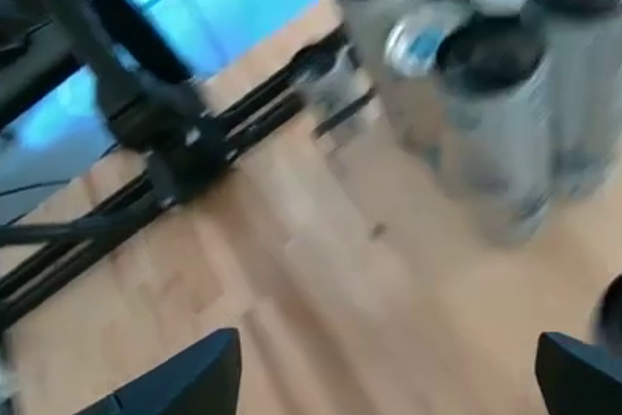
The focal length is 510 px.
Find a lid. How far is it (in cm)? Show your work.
Position in the image: (492, 51)
Opposite edges: (437, 56), (542, 56)
Size in pixels = 542 - 437 = 105 px
True size ≈ 5.1 cm
Depth = focal length * true size / size in pixels = 510 * 5.1 / 105 = 24.8 cm
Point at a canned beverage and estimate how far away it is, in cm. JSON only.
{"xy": [586, 8], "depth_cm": 23.8}
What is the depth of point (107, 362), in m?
0.637
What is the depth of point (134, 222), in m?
0.712
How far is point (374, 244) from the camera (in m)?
0.582
